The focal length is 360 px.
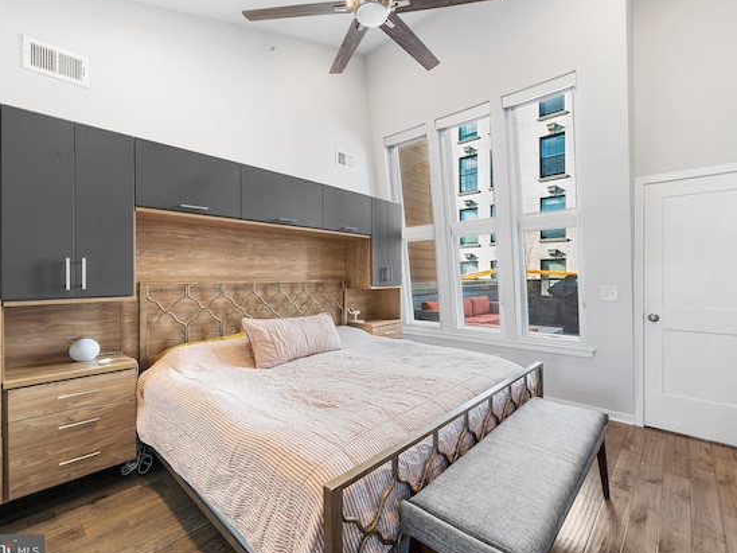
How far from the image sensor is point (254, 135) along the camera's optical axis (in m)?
3.43

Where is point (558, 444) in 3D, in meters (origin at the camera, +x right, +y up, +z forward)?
(0.88, -0.77, 1.61)

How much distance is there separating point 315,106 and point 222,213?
1.90 meters

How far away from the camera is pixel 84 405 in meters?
2.12

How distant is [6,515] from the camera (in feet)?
6.66

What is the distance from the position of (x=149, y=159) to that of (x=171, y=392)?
1.49 m

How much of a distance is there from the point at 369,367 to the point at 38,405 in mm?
1825

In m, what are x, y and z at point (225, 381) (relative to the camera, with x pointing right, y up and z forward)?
(-0.86, -0.63, 2.19)

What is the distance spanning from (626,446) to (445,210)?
108 inches

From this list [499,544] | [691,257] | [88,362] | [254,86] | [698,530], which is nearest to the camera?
[499,544]

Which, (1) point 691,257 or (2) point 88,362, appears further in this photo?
(1) point 691,257

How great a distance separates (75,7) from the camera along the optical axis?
8.21 ft

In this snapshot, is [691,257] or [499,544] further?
[691,257]

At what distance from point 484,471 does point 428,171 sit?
140 inches

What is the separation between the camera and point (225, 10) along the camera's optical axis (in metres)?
3.06

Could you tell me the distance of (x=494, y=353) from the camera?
3.80 metres

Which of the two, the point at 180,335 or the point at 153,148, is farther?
the point at 180,335

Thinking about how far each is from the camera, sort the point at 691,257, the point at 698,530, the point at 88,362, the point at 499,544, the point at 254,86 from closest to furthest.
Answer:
the point at 499,544
the point at 698,530
the point at 88,362
the point at 691,257
the point at 254,86

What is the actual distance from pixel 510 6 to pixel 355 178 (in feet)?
7.40

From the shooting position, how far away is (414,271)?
4671 millimetres

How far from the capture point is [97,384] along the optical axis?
7.12 ft

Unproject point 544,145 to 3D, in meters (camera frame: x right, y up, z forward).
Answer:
(1.72, 1.27, 3.44)

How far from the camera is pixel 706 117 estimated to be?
8.78 ft
